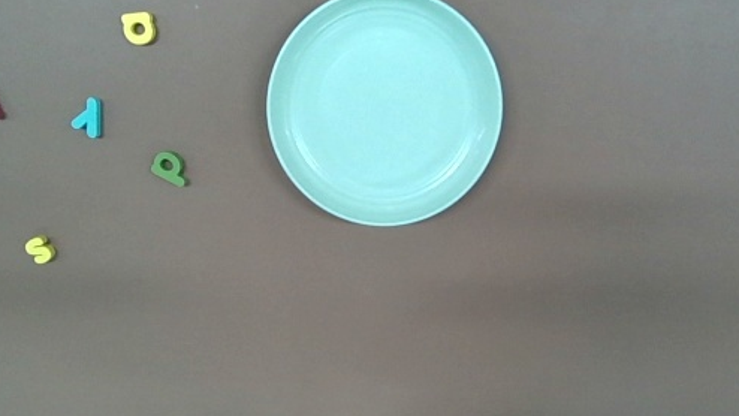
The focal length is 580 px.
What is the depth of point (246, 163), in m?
0.526
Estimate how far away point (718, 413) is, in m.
0.608
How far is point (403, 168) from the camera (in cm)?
52.3
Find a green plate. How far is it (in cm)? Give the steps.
Pixel: (385, 106)
Opposite edges: (278, 159), (491, 53)
Apparent size = √((491 − 278)² + (159 − 53)²) = 238 px
Actual size ≈ 20.0 cm
Depth = focal length × actual size / apparent size = 580 × 20.0 / 238 = 48.7 cm
